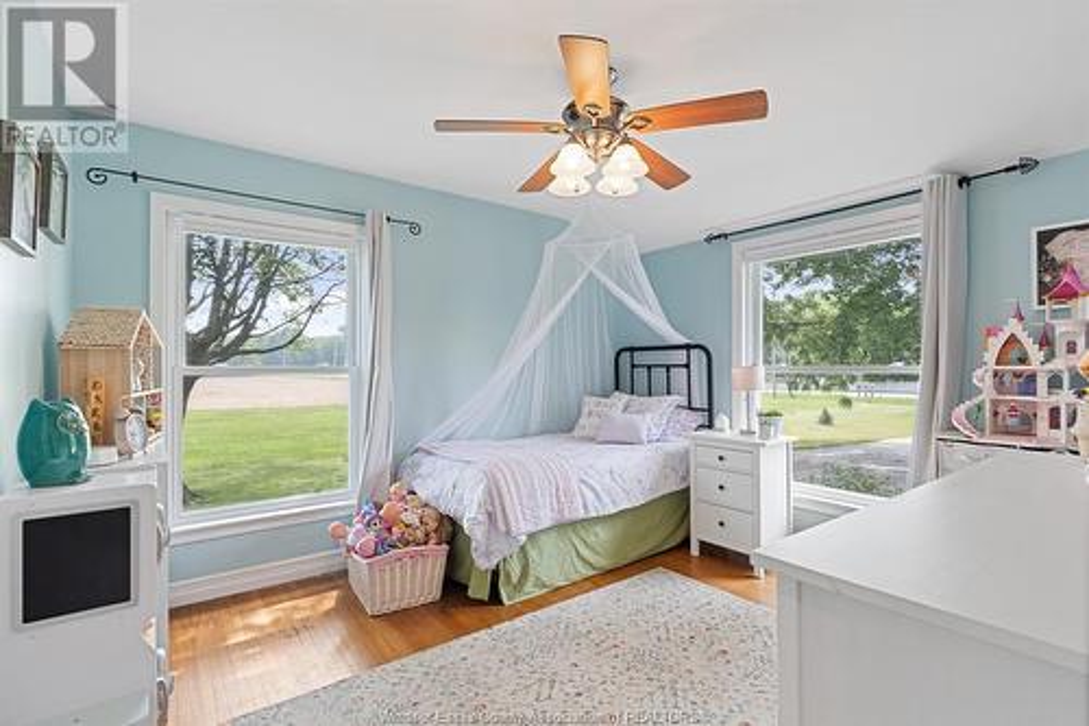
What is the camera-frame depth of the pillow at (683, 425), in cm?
406.4
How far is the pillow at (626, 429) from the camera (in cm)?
375.2
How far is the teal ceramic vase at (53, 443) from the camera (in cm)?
147.6
